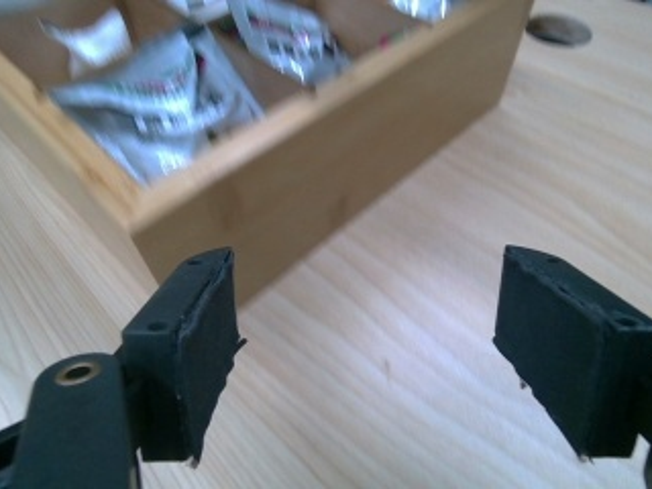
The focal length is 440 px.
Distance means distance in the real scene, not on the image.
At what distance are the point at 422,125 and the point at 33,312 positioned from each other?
7.74 inches

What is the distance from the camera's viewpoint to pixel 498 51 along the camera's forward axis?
23.2 cm

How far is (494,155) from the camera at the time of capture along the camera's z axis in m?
0.25

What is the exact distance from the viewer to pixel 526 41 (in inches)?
12.54

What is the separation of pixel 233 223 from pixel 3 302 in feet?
0.40

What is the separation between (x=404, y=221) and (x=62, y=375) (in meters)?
0.18

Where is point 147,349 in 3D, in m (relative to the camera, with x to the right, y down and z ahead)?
(-0.025, 0.015, 0.063)

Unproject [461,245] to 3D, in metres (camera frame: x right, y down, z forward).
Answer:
(0.064, 0.000, 0.209)

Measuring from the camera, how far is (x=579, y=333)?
7.0cm

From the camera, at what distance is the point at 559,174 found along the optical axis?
0.24m

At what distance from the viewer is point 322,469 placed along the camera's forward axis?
0.499 ft

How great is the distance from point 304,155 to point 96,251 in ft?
0.39

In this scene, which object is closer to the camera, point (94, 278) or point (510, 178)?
point (94, 278)

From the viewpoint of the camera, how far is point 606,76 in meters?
0.29

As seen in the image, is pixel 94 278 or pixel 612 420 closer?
pixel 612 420

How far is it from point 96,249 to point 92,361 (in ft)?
0.55

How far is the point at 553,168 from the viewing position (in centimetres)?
23.9

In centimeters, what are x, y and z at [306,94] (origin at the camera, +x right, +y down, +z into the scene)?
(-0.7, -5.3, 15.6)

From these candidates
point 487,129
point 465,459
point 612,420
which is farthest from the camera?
point 487,129

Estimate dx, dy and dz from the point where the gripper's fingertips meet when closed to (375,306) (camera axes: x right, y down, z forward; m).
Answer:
(0.012, 0.020, 0.077)

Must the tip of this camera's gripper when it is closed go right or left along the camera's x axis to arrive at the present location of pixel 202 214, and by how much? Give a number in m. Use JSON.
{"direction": "left", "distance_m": 0.049}

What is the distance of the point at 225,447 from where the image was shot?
0.516 ft

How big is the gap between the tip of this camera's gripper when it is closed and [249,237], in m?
0.07

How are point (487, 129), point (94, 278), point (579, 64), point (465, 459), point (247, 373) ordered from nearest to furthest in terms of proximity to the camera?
point (465, 459)
point (247, 373)
point (94, 278)
point (487, 129)
point (579, 64)

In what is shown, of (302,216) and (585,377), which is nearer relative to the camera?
(585,377)

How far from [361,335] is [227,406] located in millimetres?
59

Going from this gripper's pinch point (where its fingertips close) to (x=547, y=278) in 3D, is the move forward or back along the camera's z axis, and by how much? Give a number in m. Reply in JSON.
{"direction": "back", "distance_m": 0.033}
